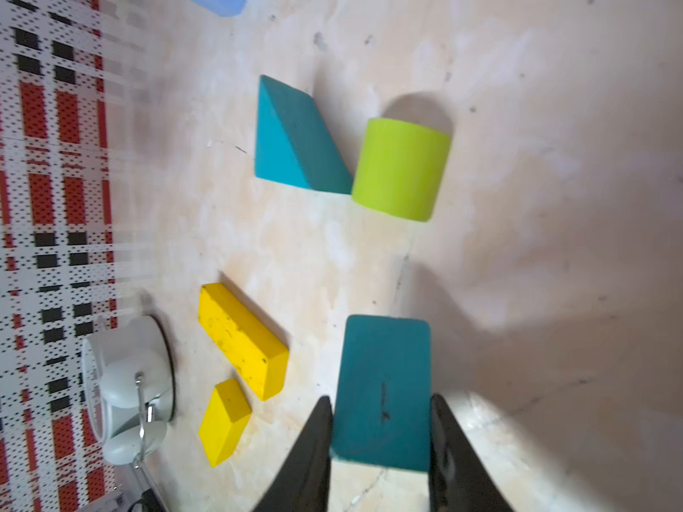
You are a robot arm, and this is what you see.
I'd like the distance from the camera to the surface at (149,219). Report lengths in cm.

33.4 centimetres

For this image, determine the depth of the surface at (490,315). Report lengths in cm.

9.4 centimetres

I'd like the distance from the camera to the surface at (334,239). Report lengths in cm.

14.3 centimetres

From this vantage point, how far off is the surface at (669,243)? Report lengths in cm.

6.3 centimetres

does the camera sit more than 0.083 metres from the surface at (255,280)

yes

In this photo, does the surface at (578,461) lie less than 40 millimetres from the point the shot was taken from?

no

